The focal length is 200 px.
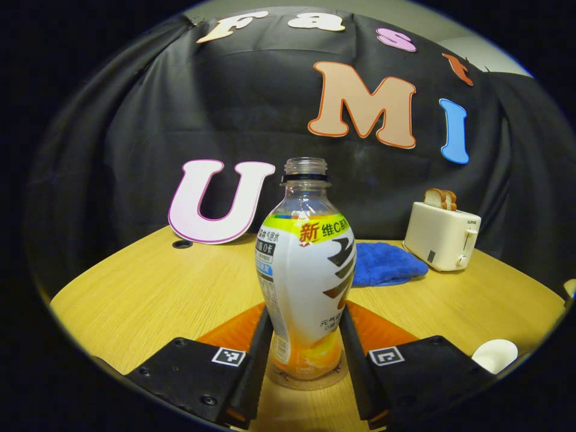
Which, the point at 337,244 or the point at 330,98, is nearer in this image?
the point at 337,244

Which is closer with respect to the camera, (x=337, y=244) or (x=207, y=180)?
(x=337, y=244)

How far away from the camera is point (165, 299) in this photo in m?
0.212

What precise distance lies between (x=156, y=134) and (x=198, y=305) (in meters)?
0.578

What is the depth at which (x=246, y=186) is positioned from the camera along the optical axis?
502 millimetres

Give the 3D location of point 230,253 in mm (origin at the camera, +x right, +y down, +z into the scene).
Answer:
(-130, 94, 410)

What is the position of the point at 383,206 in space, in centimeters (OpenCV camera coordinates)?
(29.8, -3.5, 55.1)

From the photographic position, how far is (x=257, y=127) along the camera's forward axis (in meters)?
0.493

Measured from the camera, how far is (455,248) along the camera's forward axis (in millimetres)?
295

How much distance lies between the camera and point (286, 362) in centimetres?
10.1

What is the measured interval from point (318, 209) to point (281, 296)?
0.054 meters

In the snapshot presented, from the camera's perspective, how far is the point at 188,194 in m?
0.488

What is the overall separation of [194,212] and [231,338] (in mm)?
463

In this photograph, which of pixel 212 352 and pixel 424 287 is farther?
pixel 424 287

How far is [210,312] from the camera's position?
0.206 m

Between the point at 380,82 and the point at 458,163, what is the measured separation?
0.423m

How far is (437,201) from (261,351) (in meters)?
0.508

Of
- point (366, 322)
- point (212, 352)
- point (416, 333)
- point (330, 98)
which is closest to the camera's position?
point (212, 352)

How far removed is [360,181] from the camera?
53.8 cm

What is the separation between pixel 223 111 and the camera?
1.546ft

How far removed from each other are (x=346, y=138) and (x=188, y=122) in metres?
0.487

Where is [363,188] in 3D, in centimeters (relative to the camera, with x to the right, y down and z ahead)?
(22.7, -9.6, 54.4)

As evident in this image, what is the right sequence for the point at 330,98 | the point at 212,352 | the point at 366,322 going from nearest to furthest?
the point at 212,352, the point at 366,322, the point at 330,98
